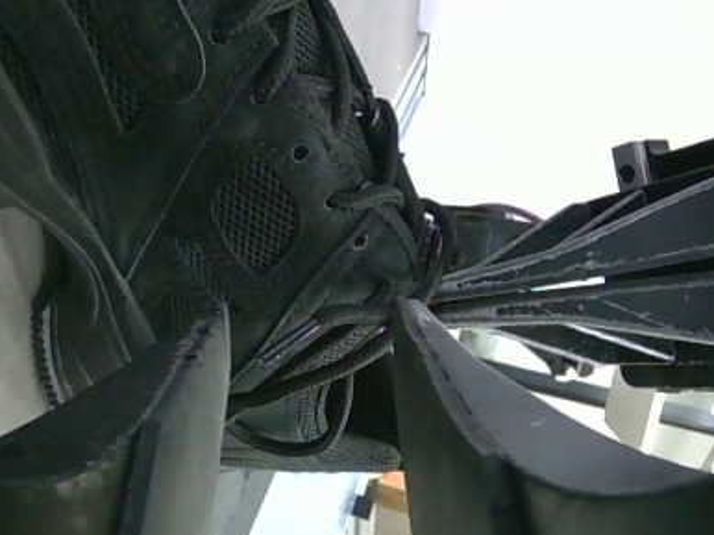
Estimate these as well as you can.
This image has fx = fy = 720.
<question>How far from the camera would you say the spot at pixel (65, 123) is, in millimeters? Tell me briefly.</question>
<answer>Relative to the camera, the spot at pixel (65, 123) sits at a depth of 140mm.</answer>
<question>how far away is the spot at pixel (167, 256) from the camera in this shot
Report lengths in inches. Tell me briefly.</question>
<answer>From the lens, the spot at pixel (167, 256) is about 6.5in away.</answer>
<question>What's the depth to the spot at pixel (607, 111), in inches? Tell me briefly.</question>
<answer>Looking through the camera, the spot at pixel (607, 111) is about 31.4in away.</answer>
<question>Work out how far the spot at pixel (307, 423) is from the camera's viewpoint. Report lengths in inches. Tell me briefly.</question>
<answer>The range from the camera to the spot at pixel (307, 423) is 8.5in.</answer>
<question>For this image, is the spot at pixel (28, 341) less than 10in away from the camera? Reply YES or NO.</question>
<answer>YES</answer>
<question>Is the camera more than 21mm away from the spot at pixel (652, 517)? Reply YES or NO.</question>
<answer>YES</answer>
